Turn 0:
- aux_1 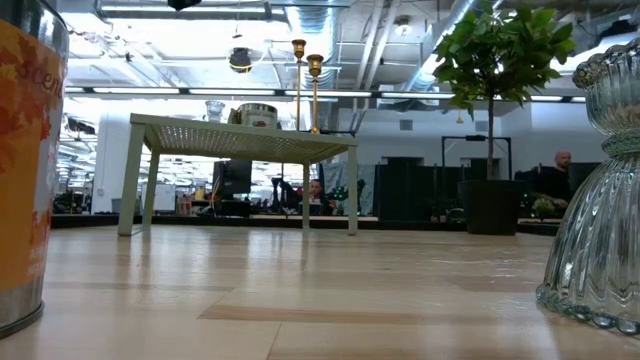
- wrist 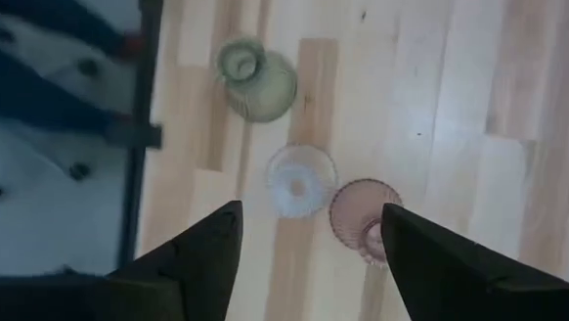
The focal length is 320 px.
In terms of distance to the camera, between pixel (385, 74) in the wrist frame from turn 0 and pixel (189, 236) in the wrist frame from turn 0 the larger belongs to pixel (385, 74) in the wrist frame from turn 0.
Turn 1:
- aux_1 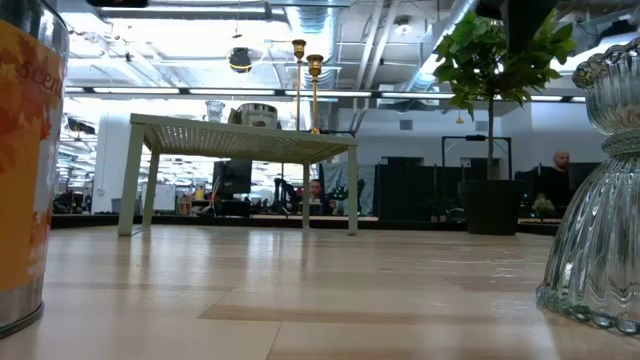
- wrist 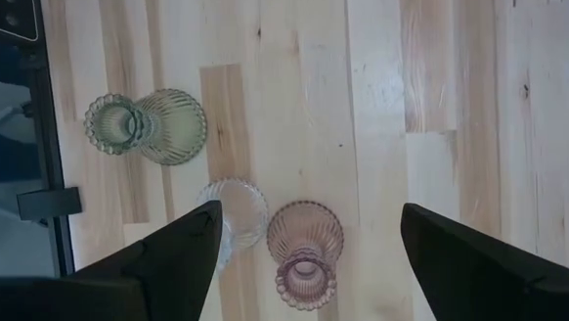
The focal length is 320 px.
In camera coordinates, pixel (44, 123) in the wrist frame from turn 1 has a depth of two hundred ninety-two millimetres.
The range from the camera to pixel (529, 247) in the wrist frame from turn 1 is two hundred seventy-five millimetres.
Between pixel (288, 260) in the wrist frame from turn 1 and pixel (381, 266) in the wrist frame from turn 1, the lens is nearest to pixel (288, 260) in the wrist frame from turn 1.
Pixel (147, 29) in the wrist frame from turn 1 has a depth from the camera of two hundred eighty-two millimetres.
